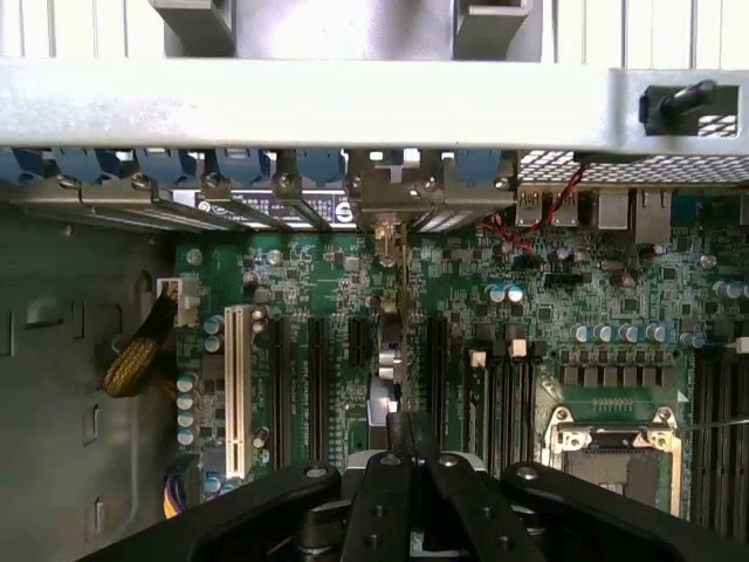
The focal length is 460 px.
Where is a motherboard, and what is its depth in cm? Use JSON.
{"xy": [550, 350], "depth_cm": 24.2}
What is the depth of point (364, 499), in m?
0.088
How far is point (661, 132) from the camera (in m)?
0.090
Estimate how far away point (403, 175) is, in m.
0.130
